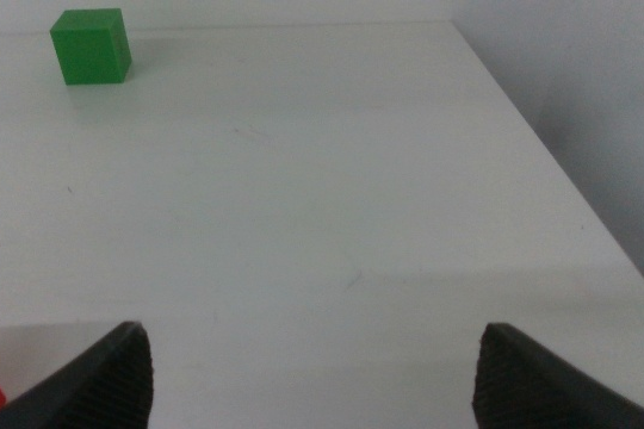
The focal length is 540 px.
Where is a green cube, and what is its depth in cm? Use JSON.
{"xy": [90, 39], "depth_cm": 45.5}
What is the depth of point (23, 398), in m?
0.084
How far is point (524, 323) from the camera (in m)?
0.269
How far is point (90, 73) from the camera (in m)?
0.475
